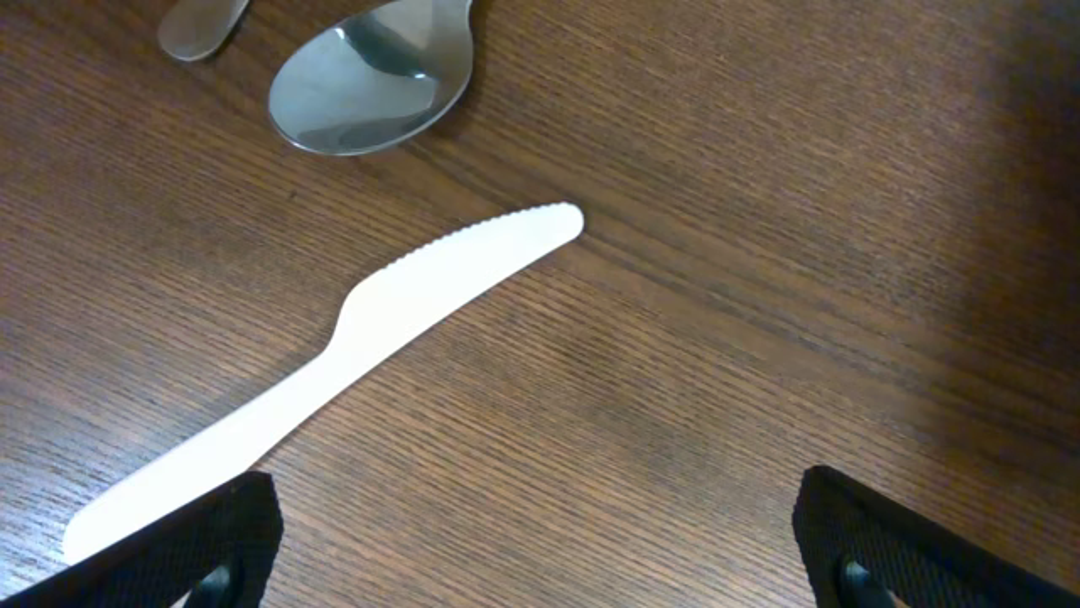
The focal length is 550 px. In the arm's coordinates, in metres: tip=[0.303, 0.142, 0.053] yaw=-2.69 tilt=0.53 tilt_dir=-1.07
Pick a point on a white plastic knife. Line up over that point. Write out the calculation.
White plastic knife: at (429, 284)
Where the gripper would land: (545, 437)
Gap right in the image ≈ -0.034 m
Gap up in the image ≈ 0.044 m
Image right, in the arm's axes = (cos(yaw), sin(yaw)) = (cos(-2.69), sin(-2.69)) = (-0.900, -0.436)
Image up, in the arm's axes = (-sin(yaw), cos(yaw)) = (0.436, -0.900)
Move = gap right · image right + gap up · image up = -0.034 · (-0.900, -0.436) + 0.044 · (0.436, -0.900) = (0.050, -0.025) m
Goal = tip + move = (0.303, 0.142) + (0.050, -0.025) = (0.353, 0.117) m
Length of the move = √(0.050² + (-0.025)²) = 0.056 m
Lined up to begin with (within 0.02 m)? 0.056 ≥ 0.02, so no
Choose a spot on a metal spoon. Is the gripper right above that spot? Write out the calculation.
Metal spoon: at (368, 83)
Where the gripper would land: (545, 437)
Gap right in the image ≈ -0.049 m
Gap up in the image ≈ 0.098 m
Image right, in the arm's axes = (cos(yaw), sin(yaw)) = (cos(-2.69), sin(-2.69)) = (-0.900, -0.436)
Image up, in the arm's axes = (-sin(yaw), cos(yaw)) = (0.436, -0.900)
Move = gap right · image right + gap up · image up = -0.049 · (-0.900, -0.436) + 0.098 · (0.436, -0.900) = (0.087, -0.067) m
Goal = tip + move = (0.303, 0.142) + (0.087, -0.067) = (0.390, 0.075) m
Length of the move = √(0.087² + (-0.067)²) = 0.110 m
Lined up (within 0.02 m)? 0.110 ≥ 0.02, so no
